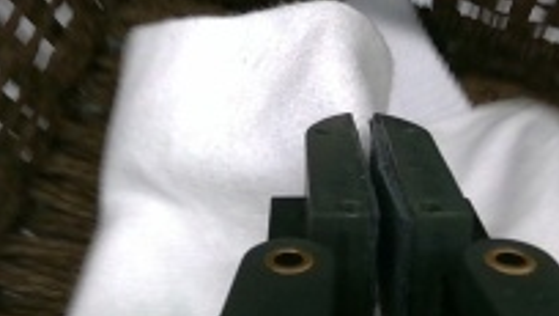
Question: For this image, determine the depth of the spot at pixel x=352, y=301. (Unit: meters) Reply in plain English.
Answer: Estimated at 0.079 m.

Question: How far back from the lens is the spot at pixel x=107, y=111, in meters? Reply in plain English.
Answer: It's roughly 0.189 m from the lens.

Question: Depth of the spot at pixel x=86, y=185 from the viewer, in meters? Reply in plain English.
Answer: That's 0.182 m.

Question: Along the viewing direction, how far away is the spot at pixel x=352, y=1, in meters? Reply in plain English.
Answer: 0.195 m, roughly.

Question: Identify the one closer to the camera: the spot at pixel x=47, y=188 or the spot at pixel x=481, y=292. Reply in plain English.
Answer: The spot at pixel x=481, y=292 is closer.

